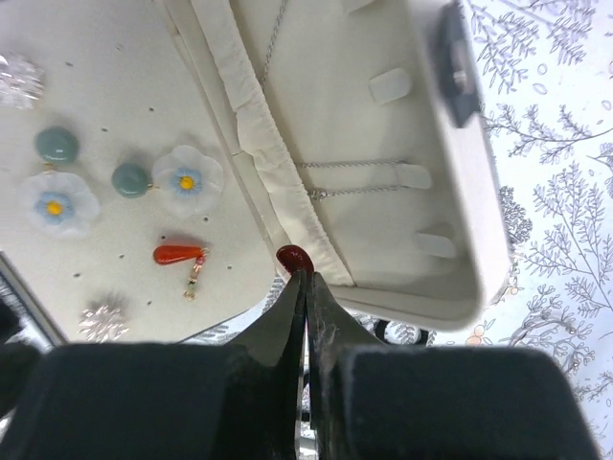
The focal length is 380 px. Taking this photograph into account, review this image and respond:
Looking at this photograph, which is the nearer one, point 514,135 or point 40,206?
point 40,206

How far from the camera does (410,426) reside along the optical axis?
0.030 m

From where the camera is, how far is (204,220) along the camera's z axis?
17.0 cm

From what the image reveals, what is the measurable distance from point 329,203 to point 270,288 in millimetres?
60

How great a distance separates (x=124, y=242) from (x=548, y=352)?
1.033ft

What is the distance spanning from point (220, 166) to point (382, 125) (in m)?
0.080

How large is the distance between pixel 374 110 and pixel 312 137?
1.29 inches

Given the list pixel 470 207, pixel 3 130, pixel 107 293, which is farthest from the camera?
pixel 107 293

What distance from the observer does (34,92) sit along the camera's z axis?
0.142m

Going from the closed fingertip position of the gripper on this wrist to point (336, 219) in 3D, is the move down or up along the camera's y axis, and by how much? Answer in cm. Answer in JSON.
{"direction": "up", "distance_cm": 2.4}

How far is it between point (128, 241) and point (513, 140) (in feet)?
0.759

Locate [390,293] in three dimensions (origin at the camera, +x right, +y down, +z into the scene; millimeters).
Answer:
(32, 24, 150)

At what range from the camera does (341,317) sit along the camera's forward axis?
98mm

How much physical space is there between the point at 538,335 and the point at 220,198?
266 mm

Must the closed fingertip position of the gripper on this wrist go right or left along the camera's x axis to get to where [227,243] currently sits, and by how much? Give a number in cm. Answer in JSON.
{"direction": "left", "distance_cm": 3.8}

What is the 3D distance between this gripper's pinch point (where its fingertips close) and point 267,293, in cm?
4.6

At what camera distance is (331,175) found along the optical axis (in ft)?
0.469

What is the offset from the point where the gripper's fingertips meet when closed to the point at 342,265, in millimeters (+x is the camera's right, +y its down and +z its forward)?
(15, -5, 14)

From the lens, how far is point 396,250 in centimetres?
13.8

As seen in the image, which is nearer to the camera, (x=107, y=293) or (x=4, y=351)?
(x=4, y=351)

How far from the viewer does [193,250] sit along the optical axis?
0.559 feet

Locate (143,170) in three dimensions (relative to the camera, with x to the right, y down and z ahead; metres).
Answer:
(-0.070, -0.027, 0.157)

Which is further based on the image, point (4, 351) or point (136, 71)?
point (136, 71)

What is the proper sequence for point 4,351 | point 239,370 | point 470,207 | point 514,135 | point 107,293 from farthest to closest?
point 514,135 → point 107,293 → point 470,207 → point 4,351 → point 239,370

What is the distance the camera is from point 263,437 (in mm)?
48

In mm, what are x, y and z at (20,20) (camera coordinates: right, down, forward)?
(-107, -79, 138)

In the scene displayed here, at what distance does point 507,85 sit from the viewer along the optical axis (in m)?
0.227
